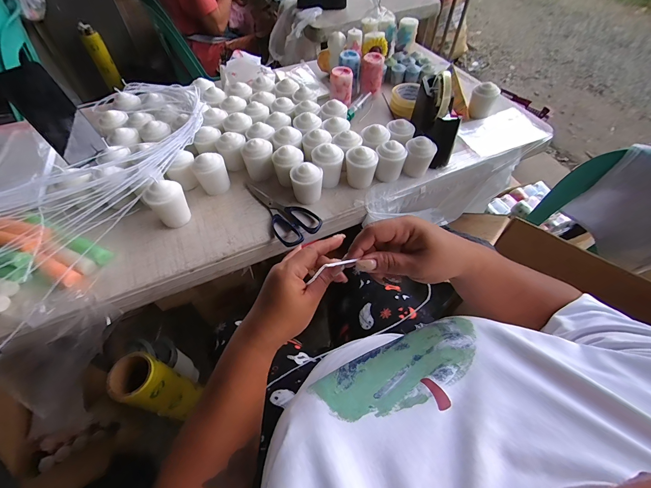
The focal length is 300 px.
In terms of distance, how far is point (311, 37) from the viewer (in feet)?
3.695

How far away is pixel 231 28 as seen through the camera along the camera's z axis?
1445 millimetres

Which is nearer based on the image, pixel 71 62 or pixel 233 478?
pixel 233 478

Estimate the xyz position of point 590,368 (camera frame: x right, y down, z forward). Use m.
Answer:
(0.202, 0.095, 0.229)

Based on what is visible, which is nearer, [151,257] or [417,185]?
[151,257]

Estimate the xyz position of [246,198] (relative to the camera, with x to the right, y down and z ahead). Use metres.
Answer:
(-0.149, -0.087, 0.567)

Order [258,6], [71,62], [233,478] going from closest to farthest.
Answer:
[233,478] < [258,6] < [71,62]

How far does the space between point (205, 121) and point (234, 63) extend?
23.2 cm

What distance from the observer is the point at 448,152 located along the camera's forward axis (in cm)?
60.1

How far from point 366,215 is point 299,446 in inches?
16.32

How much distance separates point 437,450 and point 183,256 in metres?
0.436

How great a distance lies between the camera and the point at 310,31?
1.107 meters

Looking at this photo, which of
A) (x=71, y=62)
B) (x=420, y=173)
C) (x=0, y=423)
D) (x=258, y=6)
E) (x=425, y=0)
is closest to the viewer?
(x=420, y=173)

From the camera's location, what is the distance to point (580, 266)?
663 mm

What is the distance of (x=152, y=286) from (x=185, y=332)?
2.595 ft

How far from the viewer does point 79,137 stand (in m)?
0.554

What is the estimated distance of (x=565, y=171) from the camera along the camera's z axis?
186.6 centimetres

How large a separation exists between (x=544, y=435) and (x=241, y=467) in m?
0.254

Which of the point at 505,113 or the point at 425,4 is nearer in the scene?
the point at 505,113

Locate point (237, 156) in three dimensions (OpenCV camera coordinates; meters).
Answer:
(-0.169, -0.168, 0.577)

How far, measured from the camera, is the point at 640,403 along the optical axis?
19.0cm

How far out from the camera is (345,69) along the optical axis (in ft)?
2.252

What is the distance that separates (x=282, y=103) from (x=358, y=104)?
0.196m
